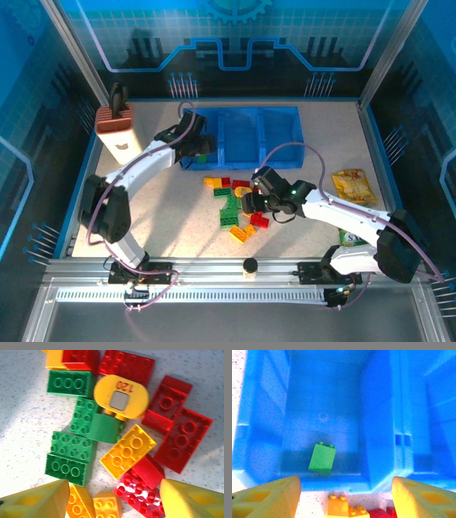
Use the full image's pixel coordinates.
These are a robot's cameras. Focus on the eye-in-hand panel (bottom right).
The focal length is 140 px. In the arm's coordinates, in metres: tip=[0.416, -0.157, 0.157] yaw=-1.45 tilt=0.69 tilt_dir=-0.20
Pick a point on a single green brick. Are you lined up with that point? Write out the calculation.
Single green brick: at (322, 458)
Spot straight below the gripper: (327, 470)
Error right in the image ~ -0.008 m
Error up in the image ~ 0.018 m
Image right, in the arm's axes = (cos(yaw), sin(yaw)) = (cos(-1.45), sin(-1.45)) = (0.121, -0.993)
Image up, in the arm's axes = (-sin(yaw), cos(yaw)) = (0.993, 0.121)
Move = error right * image right + error up * image up = -0.008 * (0.121, -0.993) + 0.018 * (0.993, 0.121) = (0.017, 0.010) m
Goal = tip + move = (0.416, -0.157) + (0.017, 0.010) = (0.433, -0.147) m
Length of the move = sqrt(0.017**2 + 0.010**2) = 0.01972 m
Lined up (within 0.02 m)? 0.01972 < 0.02, so yes
